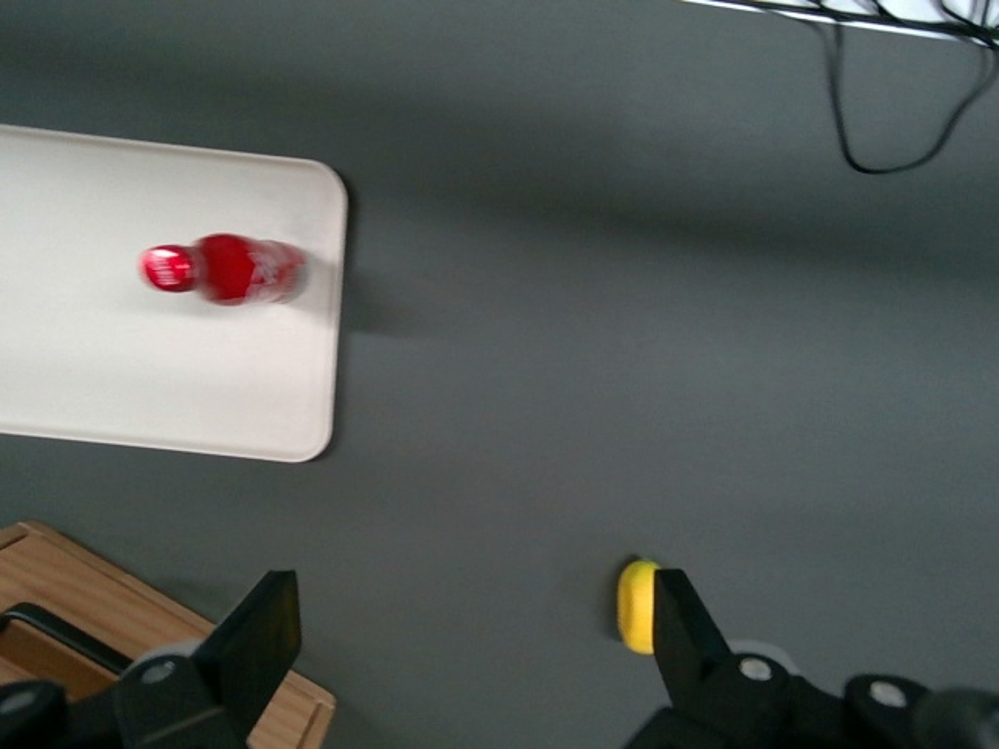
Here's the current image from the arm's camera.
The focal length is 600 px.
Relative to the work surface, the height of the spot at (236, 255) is 128 millimeters.
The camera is 544 millimeters above the work surface.
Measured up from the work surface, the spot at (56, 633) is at 113 millimeters.
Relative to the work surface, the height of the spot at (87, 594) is 43 millimeters.
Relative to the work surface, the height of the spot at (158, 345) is 0 millimeters.
